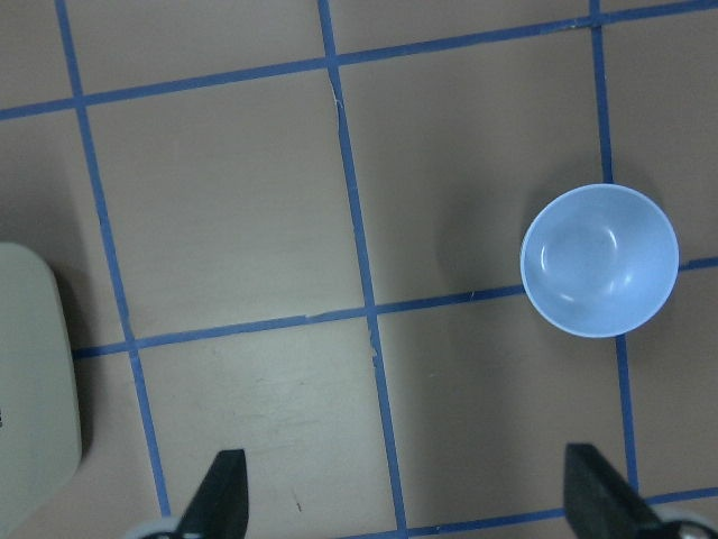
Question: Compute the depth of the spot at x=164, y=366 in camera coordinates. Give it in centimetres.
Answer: Around 51.5 cm

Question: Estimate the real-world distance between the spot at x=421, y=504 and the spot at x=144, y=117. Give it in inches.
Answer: Around 18.3 in

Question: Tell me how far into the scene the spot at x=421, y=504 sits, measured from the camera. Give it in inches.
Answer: Around 20.9 in

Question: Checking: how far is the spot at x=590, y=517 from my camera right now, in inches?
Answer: Around 5.1 in

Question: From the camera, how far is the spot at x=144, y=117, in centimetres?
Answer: Around 48.4 cm

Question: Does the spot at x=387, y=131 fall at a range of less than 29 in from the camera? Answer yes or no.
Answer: Yes

